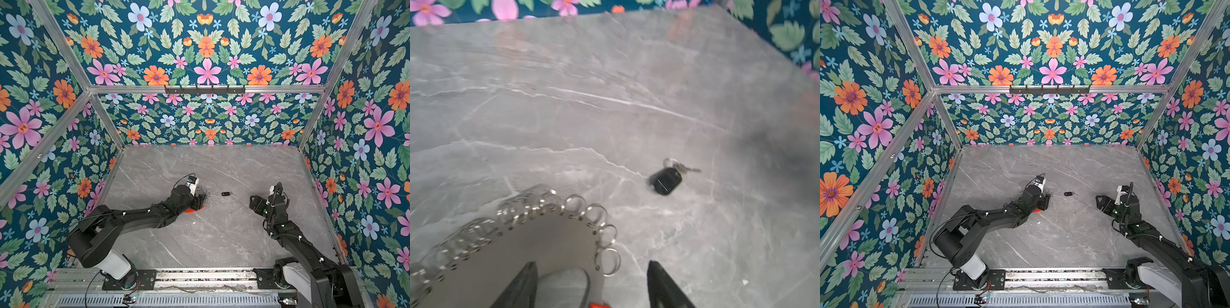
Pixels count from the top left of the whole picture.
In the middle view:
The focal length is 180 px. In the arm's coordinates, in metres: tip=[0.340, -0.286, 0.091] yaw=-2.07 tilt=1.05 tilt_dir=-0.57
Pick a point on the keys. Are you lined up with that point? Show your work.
Keys: at (667, 180)
Going straight down, the gripper lands at: (580, 282)
Error right in the picture ≈ 0.094 m
Error up in the picture ≈ 0.092 m
Picture right, in the arm's axes = (cos(yaw), sin(yaw)) = (cos(-2.07), sin(-2.07)) = (-0.479, -0.878)
Picture up, in the arm's axes = (-sin(yaw), cos(yaw)) = (0.878, -0.479)
Move = error right × picture right + error up × picture up = 0.094 × (-0.479, -0.878) + 0.092 × (0.878, -0.479) = (0.036, -0.127) m
Goal = tip + move = (0.340, -0.286) + (0.036, -0.127) = (0.376, -0.413) m
Distance to move = √(0.036² + (-0.127)²) = 0.132 m
Lined up (within 0.02 m)? 0.132 ≥ 0.02, so no
